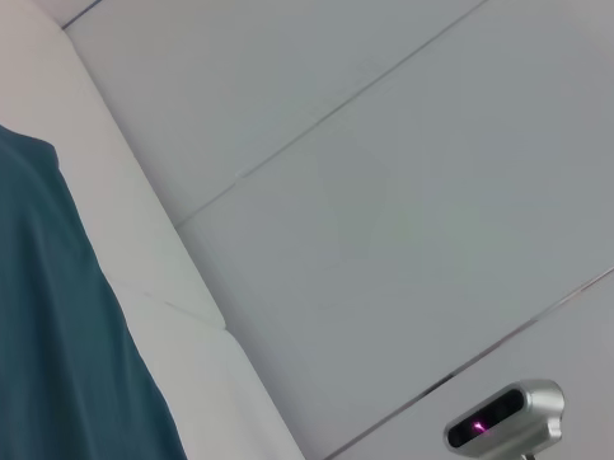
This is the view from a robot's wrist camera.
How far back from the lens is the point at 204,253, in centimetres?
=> Roughly 106.7 centimetres.
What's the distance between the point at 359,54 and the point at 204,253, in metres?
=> My estimate is 0.348 metres.
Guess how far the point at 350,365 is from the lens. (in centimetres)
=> About 96.6 centimetres from the camera.
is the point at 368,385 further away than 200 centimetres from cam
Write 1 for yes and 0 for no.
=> 0
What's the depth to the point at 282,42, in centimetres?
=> Its depth is about 111.1 centimetres.
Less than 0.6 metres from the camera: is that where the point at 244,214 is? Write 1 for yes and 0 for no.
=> 0
